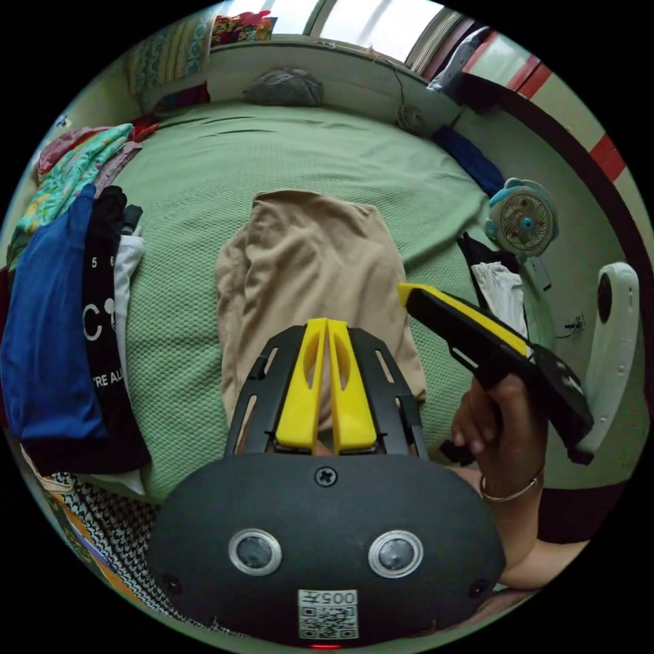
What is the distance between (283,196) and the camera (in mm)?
221

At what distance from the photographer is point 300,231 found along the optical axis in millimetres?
236

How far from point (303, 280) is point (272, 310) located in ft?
0.181

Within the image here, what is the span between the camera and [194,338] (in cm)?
20.1

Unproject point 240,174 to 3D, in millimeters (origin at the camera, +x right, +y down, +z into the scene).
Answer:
(-178, -314, 284)

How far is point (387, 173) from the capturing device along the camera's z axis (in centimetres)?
41.2

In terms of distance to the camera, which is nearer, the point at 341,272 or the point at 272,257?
the point at 272,257

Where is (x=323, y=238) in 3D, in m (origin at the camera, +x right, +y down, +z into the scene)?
(-0.008, -0.135, 0.260)

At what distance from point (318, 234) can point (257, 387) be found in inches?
9.47

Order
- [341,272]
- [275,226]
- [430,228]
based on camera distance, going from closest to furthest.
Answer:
[275,226] → [341,272] → [430,228]

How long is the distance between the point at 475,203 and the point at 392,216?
514 mm

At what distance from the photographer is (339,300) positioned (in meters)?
0.248

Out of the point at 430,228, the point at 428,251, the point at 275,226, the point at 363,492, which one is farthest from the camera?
the point at 430,228

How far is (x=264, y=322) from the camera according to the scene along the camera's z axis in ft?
0.701

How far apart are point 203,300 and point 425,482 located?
268 mm

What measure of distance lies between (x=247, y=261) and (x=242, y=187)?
0.655 feet

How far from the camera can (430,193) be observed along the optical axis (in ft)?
1.434

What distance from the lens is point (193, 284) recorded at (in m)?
0.211

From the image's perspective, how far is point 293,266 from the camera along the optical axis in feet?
0.758

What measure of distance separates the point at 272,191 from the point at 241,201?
0.099 metres

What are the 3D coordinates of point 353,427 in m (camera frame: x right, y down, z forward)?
(0.009, 0.036, 0.067)

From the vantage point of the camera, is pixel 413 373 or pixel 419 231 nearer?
pixel 413 373

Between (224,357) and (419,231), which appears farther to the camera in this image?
(419,231)
